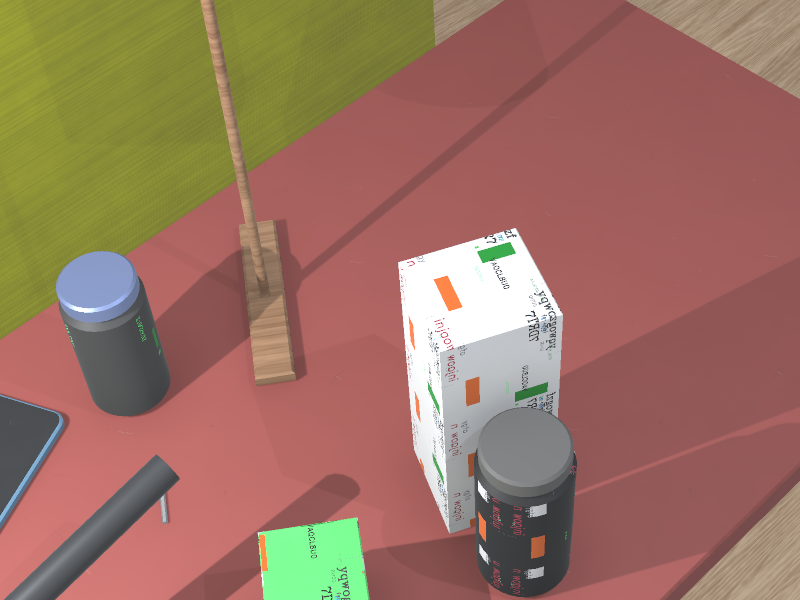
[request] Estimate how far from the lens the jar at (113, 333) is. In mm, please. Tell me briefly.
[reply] The camera is 987 mm from the jar at (113, 333).
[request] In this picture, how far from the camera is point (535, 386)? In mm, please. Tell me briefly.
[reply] I'd say 888 mm.
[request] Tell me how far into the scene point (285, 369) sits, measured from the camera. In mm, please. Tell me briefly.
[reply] About 1072 mm from the camera.
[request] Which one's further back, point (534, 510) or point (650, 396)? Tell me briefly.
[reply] Point (650, 396).
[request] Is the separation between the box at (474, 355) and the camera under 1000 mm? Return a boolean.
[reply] true
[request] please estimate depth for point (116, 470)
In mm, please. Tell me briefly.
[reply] That's 1036 mm.
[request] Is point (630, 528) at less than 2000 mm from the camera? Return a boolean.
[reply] true
